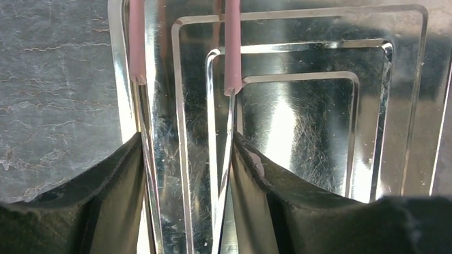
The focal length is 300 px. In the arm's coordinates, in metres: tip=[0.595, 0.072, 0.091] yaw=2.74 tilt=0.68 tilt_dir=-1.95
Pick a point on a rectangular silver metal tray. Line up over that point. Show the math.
Rectangular silver metal tray: pixel (358, 7)
Spot straight below the gripper: (190, 106)
Error right in the image ≈ 0.116 m
Error up in the image ≈ 0.070 m
Image right, in the arm's axes = (cos(yaw), sin(yaw)) = (cos(2.74), sin(2.74)) = (-0.920, 0.391)
Image up, in the arm's axes = (-sin(yaw), cos(yaw)) = (-0.391, -0.920)
Move = error right * image right + error up * image up = 0.116 * (-0.920, 0.391) + 0.070 * (-0.391, -0.920) = (-0.134, -0.019) m
Target = tip + move = (0.595, 0.072) + (-0.134, -0.019) = (0.461, 0.053) m
Length of the move = sqrt((-0.134)^2 + (-0.019)^2) = 0.135 m
Lined up already (within 0.02 m)? 0.135 >= 0.02, so no
